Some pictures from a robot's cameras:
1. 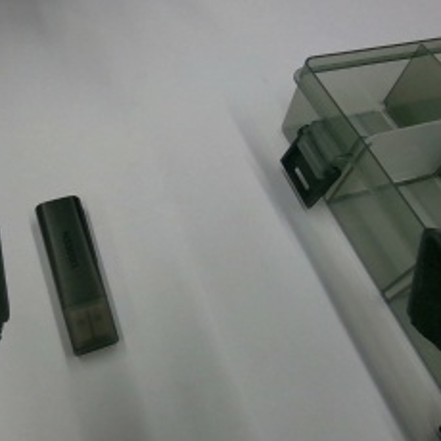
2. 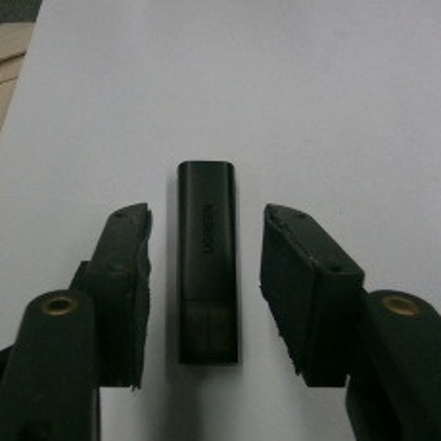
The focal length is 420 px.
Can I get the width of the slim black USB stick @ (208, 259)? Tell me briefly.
The slim black USB stick @ (208, 259) is roughly 1.6 centimetres across.
